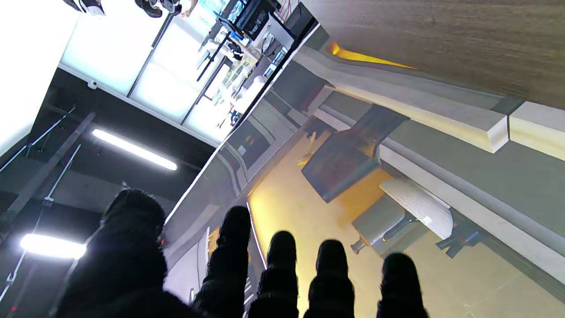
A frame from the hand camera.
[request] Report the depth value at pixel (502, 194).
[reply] Approximately 0.329 m.
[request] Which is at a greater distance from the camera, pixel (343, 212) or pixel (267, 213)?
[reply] Pixel (267, 213).
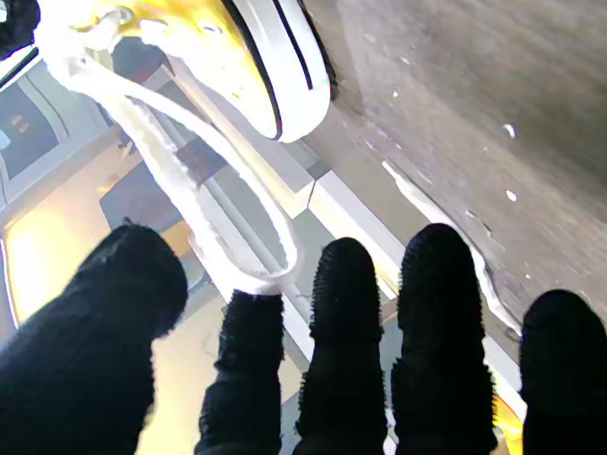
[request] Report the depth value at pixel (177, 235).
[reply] Approximately 0.707 m.
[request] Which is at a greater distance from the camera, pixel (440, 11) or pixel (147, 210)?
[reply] Pixel (147, 210).
